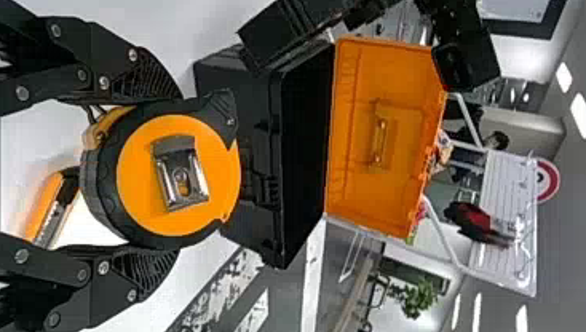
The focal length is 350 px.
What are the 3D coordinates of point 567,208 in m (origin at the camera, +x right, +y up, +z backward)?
(3.795, -0.586, -4.781)

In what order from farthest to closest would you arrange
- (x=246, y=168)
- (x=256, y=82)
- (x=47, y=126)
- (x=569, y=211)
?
(x=569, y=211), (x=246, y=168), (x=256, y=82), (x=47, y=126)

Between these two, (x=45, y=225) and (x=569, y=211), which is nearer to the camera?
(x=45, y=225)

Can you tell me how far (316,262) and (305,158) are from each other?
4081 mm

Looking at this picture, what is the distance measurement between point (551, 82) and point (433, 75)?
802.0 centimetres

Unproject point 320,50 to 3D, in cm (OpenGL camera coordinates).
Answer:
(3.7, 16.1, -48.4)

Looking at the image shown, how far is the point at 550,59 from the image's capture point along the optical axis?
6564mm

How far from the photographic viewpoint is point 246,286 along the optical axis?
2.672 metres

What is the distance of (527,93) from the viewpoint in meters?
7.033

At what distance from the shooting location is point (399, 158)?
2.052 feet

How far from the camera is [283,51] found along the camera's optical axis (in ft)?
0.767

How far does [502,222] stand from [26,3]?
134.1 centimetres

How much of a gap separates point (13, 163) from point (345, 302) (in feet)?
26.413

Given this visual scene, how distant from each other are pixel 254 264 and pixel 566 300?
3877 millimetres

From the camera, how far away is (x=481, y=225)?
46.29 inches

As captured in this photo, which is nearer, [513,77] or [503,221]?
[503,221]

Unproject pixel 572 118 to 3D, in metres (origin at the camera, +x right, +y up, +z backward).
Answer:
(4.330, 0.731, -5.388)

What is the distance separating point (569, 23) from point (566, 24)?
0.047 meters

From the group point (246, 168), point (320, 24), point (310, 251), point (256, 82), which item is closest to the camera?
point (320, 24)

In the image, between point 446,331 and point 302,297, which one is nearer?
point 302,297

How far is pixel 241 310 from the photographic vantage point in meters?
2.722

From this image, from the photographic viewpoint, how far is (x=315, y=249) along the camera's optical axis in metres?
4.240

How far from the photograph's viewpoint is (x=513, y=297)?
18.652 ft
